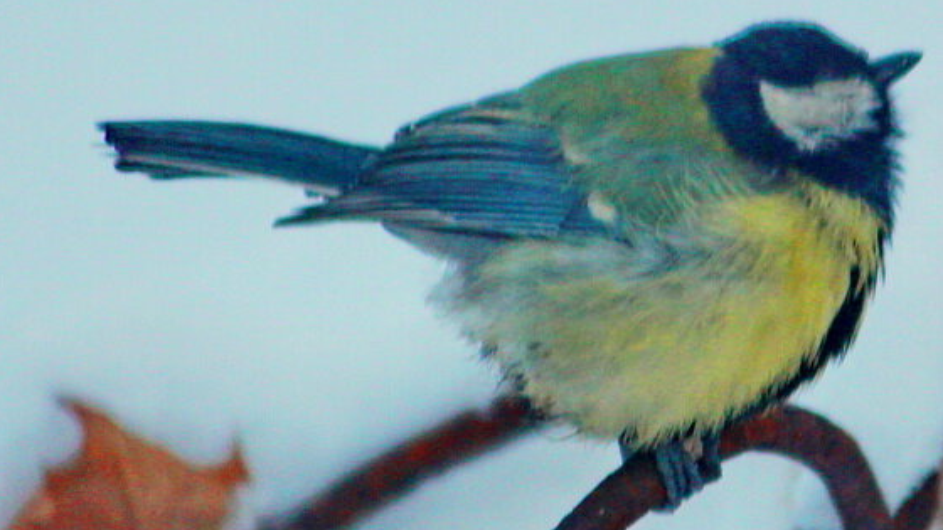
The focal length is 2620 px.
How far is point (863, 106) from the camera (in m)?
0.421
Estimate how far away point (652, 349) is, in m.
0.400
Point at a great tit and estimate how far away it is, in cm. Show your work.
Position in the image: (622, 226)
Edge pixels: (120, 164), (881, 243)
Size in pixels = sqrt((881 - 120)**2 + (243 - 164)**2) = 765 px
True size ~ 12.2 cm
Distance = focal length * true size / size in pixels = 2620 * 12.2 / 765 = 41.8 cm
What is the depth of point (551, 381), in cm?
41.0
